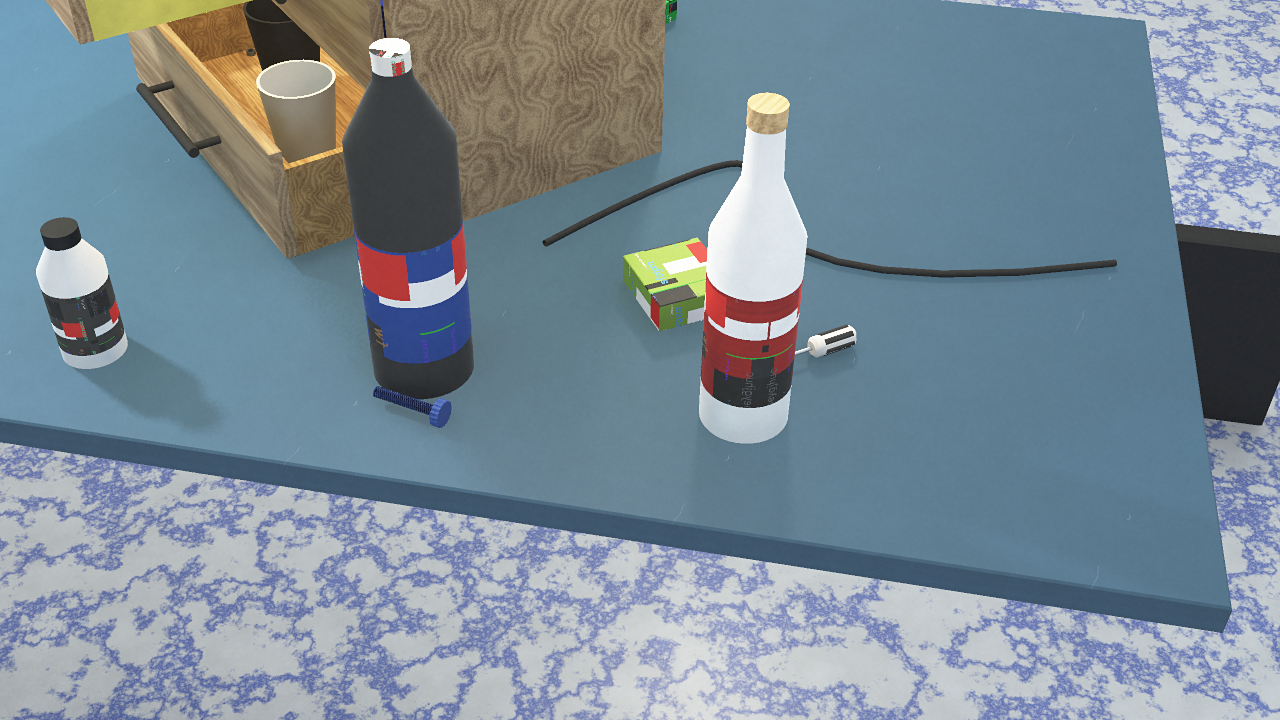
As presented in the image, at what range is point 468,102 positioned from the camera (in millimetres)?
1370

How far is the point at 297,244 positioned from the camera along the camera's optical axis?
1.372 m

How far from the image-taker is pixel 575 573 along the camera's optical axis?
2.233 m

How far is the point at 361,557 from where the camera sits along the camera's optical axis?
2.252 m

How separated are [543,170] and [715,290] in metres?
0.403

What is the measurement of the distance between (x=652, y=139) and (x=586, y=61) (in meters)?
0.142

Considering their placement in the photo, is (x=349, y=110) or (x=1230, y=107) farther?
(x=1230, y=107)

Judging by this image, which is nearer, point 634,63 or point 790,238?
point 790,238

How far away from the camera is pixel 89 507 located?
2.325m

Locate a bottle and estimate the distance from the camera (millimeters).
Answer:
(79, 297), 1221 millimeters

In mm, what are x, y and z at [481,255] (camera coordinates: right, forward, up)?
(-153, 1405, 101)

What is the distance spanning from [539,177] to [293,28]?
1.024ft

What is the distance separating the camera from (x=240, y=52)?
65.90 inches

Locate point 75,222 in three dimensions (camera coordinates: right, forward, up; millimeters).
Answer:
(-471, 1211, 115)

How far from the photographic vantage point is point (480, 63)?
1353 millimetres

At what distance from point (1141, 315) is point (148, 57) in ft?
3.451

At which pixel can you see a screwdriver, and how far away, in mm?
(830,341), 1284 mm

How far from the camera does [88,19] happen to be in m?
1.137
